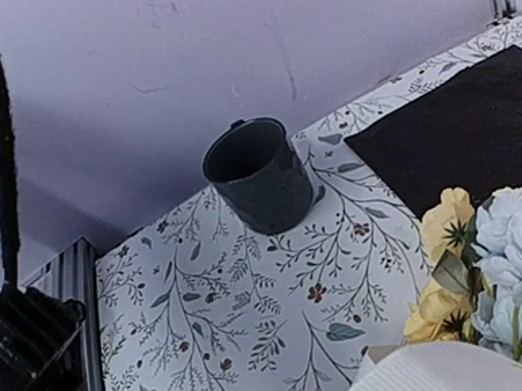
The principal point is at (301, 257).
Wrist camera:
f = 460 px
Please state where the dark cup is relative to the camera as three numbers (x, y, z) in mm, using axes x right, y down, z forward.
-35, -72, 410
